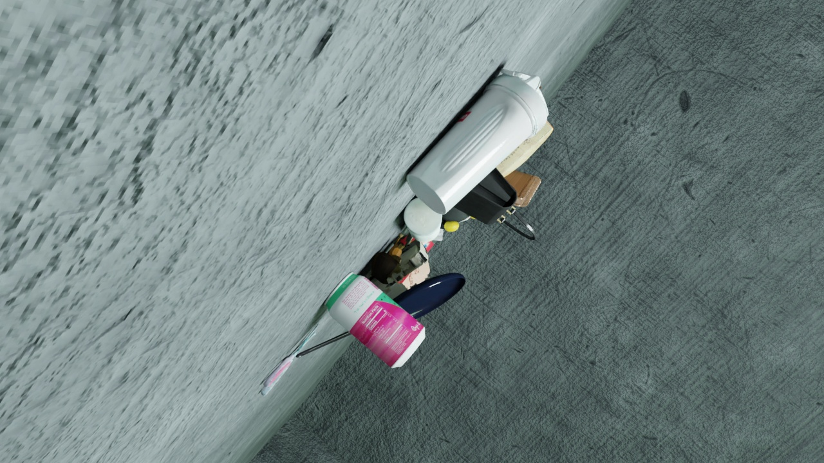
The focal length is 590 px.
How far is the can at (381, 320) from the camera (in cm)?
99.9
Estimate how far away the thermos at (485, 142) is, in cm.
78.9
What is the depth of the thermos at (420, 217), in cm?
110.8
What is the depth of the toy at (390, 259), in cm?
114.1
